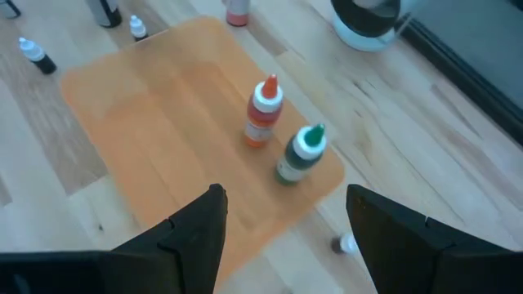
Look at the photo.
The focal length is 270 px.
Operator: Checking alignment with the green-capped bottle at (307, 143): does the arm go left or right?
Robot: right
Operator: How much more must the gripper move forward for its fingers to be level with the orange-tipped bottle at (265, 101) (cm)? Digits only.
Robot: 15.3
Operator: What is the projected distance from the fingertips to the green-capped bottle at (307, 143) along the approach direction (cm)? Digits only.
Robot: 12.8
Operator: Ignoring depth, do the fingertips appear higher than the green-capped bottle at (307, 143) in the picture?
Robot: no
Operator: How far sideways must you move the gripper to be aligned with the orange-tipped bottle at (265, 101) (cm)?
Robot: left by 0.8
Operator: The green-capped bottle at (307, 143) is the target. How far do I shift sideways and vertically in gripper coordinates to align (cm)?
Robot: right by 2.9, then down by 2.3
